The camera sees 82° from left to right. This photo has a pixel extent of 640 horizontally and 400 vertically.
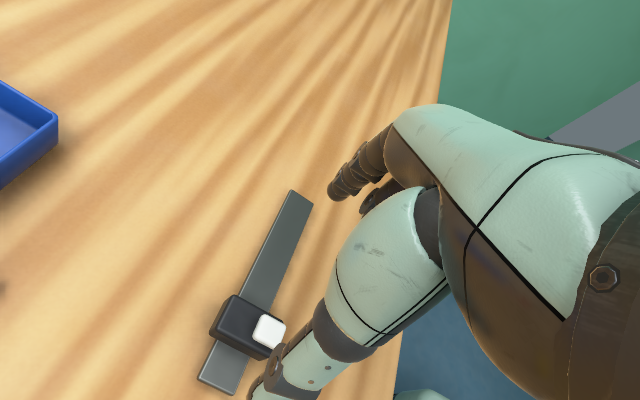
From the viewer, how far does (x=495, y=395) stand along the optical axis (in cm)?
139.2

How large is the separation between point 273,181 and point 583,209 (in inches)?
12.13

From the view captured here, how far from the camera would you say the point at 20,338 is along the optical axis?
20.6 centimetres

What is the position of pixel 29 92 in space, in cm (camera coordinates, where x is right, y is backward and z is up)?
(-21.5, -27.1, 8.0)

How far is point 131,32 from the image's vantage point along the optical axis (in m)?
0.347

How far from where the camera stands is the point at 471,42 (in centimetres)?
196.2

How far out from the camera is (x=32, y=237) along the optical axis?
231 mm

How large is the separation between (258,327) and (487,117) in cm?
233.6

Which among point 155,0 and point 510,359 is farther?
point 155,0

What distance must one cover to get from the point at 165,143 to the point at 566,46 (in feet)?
7.169

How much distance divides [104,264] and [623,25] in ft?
7.603

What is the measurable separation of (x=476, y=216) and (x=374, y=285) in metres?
0.033

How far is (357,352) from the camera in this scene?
0.107m

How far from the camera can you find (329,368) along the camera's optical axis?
0.115 meters

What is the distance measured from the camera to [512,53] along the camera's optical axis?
6.371ft

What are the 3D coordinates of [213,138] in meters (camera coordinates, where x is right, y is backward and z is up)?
(-0.099, -0.339, 0.057)

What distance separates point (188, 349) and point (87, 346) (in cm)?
5.9

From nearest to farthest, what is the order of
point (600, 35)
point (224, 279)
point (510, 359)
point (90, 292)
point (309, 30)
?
point (510, 359), point (90, 292), point (224, 279), point (309, 30), point (600, 35)

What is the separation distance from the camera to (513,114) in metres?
2.178

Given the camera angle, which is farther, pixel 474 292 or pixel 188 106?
pixel 188 106

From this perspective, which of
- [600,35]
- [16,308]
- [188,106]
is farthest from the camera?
[600,35]

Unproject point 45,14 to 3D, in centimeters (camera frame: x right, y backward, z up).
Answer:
(-23.1, -30.8, 15.6)

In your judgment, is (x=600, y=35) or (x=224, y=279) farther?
(x=600, y=35)
